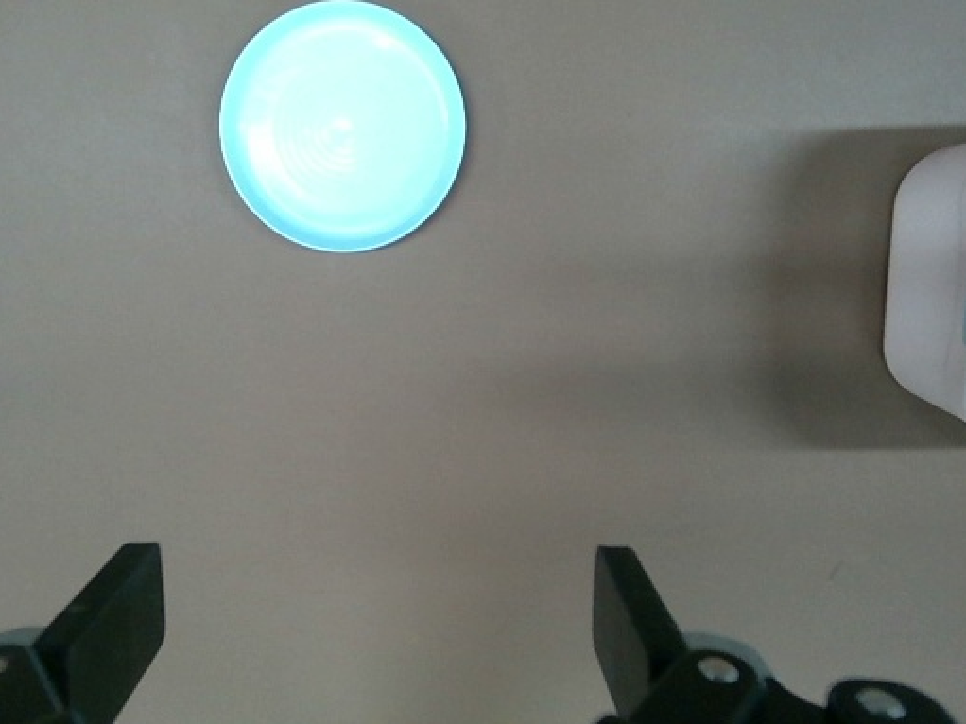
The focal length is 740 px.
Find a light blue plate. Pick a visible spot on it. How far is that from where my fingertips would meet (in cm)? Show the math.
Where the fingertips would meet: at (377, 587), depth ~ 16.4 cm
Light blue plate: at (345, 103), depth ~ 56.1 cm
Ahead = object depth - fingertip depth = 56.1 - 16.4 = 39.7 cm
Right of the fingertips ~ -5.0 cm
Down from the fingertips ~ -22.1 cm
Distance = sqrt(ahead**2 + right**2 + down**2) = sqrt(39.7**2 + (-5.0)**2 + (-22.1)**2) = 45.7 cm
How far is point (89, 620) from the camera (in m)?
0.119
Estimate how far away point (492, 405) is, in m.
0.599
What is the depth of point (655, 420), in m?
0.599
